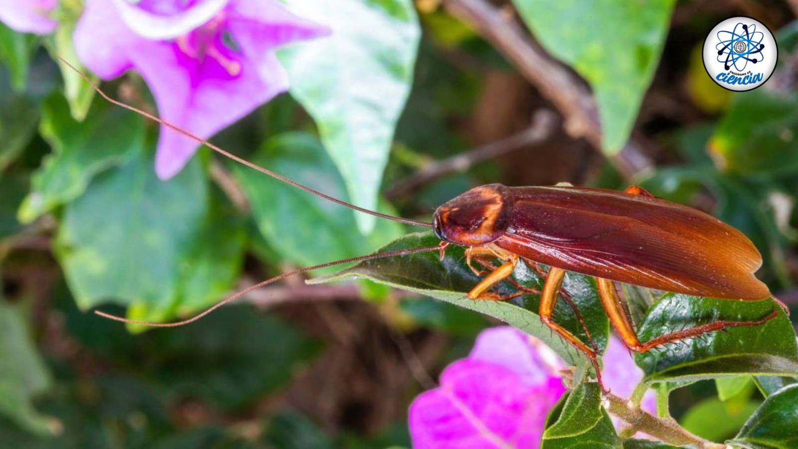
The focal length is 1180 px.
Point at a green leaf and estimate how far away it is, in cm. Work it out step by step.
Pixel: (464, 280)
Edge pixels: (313, 280), (607, 328)
Span in the image = sqrt((607 - 313)^2 + (328 - 280)^2) = 298 px
Physical span ≈ 3.5 cm
Depth = focal length * physical span / span in the image = 1180 * 3.5 / 298 = 13.9 cm
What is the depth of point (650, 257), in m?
0.150
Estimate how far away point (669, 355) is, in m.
0.141
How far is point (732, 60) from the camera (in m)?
0.191
